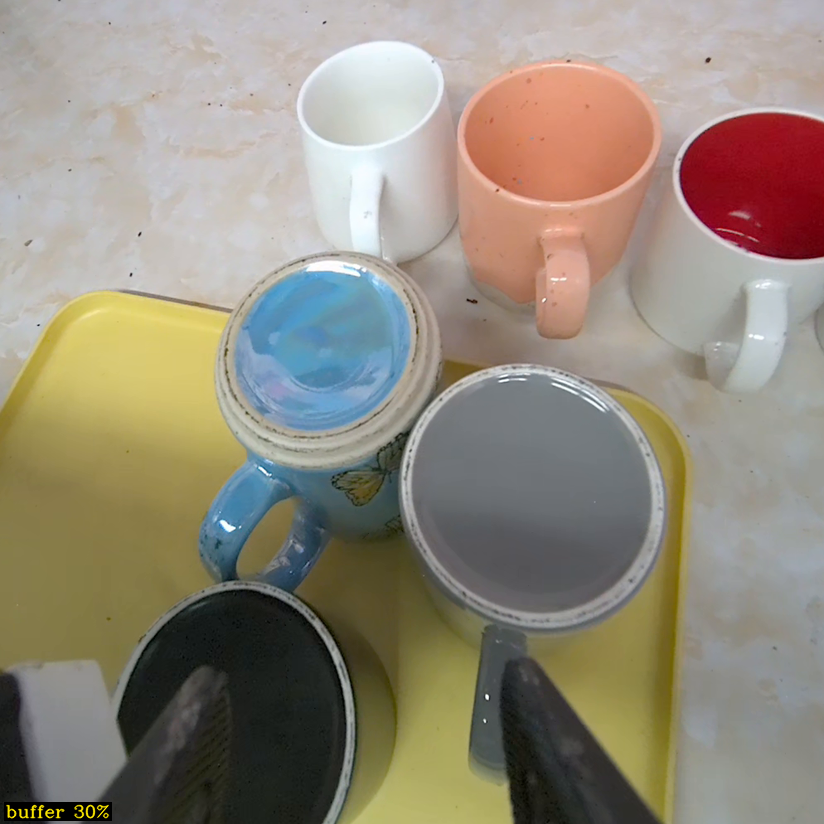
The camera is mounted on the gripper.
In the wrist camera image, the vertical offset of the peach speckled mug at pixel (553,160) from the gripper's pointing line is 47 millimeters up.
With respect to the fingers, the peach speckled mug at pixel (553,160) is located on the right.
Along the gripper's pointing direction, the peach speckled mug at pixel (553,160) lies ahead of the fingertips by 269 millimeters.
